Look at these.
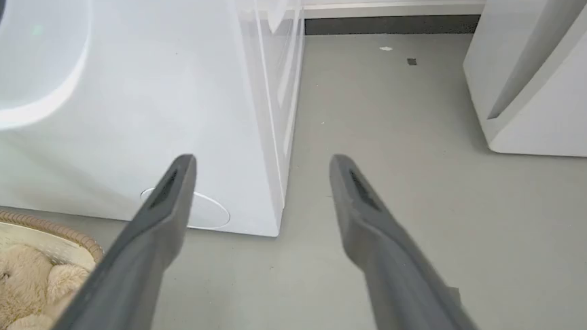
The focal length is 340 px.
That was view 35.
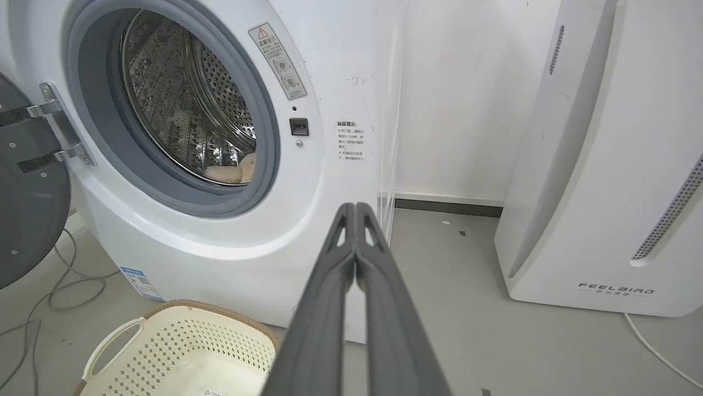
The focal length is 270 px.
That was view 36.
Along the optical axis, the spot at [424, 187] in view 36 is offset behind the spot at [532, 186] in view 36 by 363 millimetres.
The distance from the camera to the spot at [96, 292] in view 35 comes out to 61 millimetres.
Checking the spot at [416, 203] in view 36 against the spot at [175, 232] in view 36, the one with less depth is the spot at [175, 232] in view 36.
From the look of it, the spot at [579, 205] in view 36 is 452 millimetres from the camera.
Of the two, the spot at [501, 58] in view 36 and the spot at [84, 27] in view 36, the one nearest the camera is the spot at [84, 27] in view 36.
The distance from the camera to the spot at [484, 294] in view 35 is 439 millimetres.
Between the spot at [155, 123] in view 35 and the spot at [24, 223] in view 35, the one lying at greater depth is the spot at [24, 223] in view 35.
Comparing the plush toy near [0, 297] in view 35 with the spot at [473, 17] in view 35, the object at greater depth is the spot at [473, 17] in view 35.
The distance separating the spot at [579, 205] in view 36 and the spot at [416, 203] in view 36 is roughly 531 millimetres.
